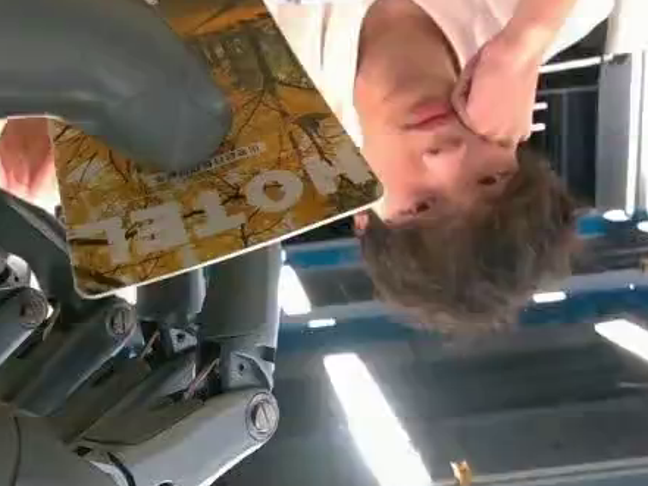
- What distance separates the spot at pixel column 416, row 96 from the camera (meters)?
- ~0.682 m
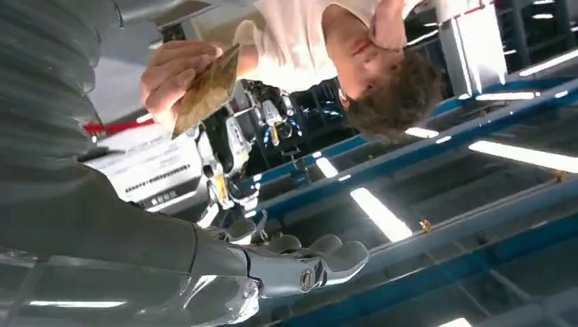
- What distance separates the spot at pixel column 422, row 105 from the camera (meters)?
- ~0.613 m
